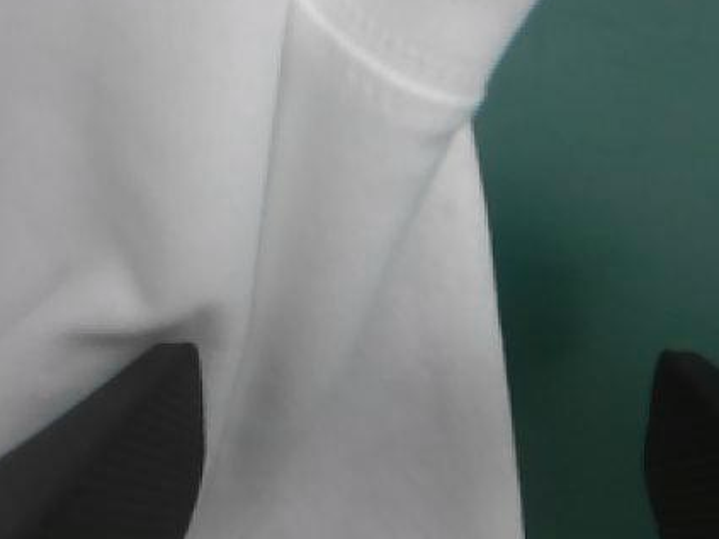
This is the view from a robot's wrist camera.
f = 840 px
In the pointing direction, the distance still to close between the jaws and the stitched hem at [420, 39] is 28mm.
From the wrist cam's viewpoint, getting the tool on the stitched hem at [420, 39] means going up.
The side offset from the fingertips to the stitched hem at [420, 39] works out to 1mm left.
